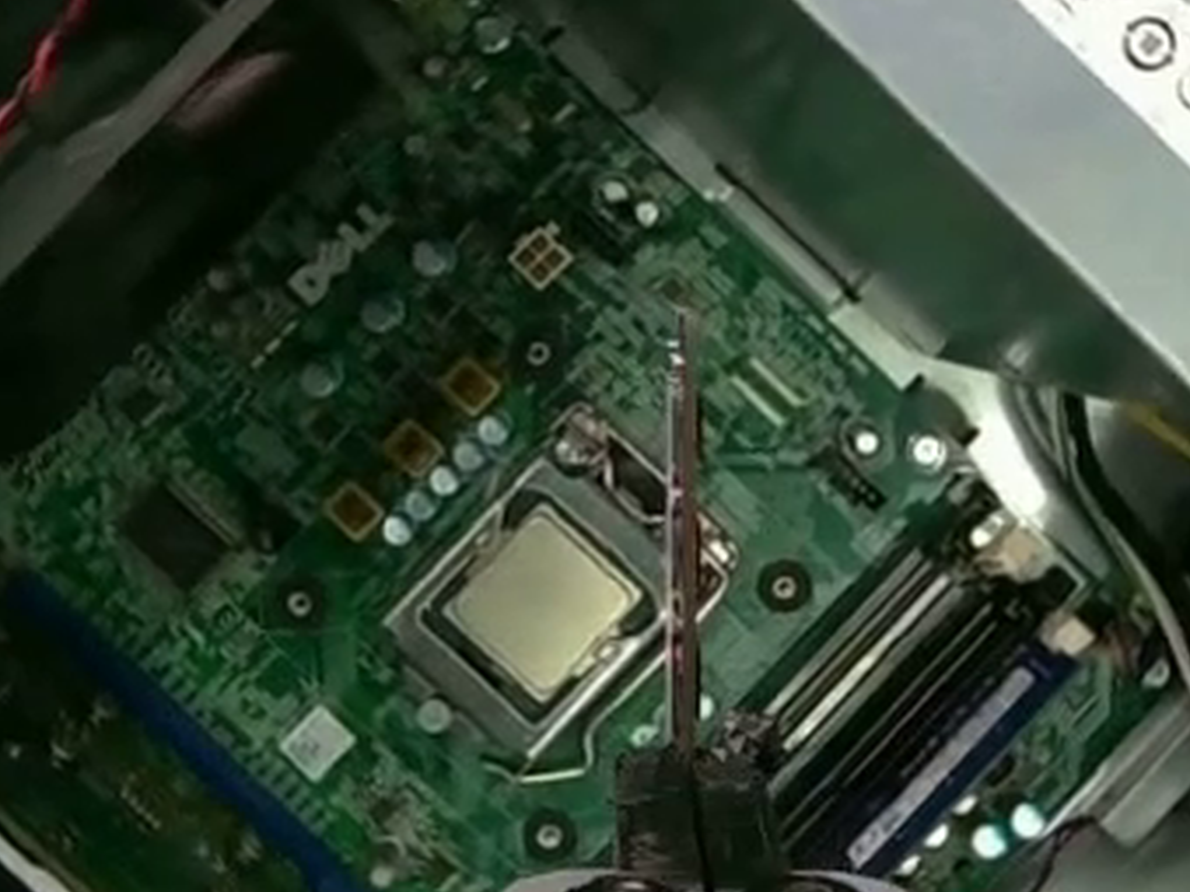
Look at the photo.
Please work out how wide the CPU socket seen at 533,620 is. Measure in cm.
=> Maybe 5.8 cm.
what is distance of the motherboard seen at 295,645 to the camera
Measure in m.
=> 0.302 m.
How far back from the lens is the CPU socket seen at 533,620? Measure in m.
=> The camera is 0.298 m from the CPU socket seen at 533,620.
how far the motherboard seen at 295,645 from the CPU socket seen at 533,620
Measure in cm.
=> Estimated: 5.3 cm.
